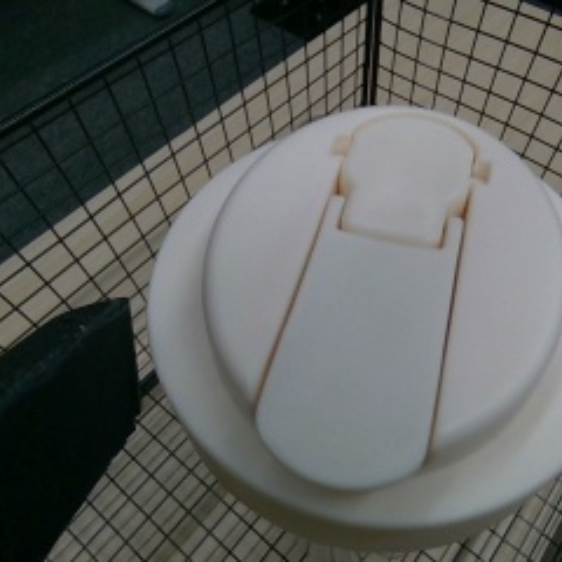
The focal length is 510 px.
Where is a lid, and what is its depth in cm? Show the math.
Pixel: (385, 284)
Edge pixels: (217, 354), (559, 226)
Span in pixels = sqrt((559 - 217)^2 + (354 - 226)^2) = 365 px
Physical span: about 5.5 cm
Distance = focal length * physical span / span in pixels = 510 * 5.5 / 365 = 7.7 cm
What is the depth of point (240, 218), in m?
0.079
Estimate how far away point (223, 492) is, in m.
0.240
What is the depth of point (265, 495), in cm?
7.0
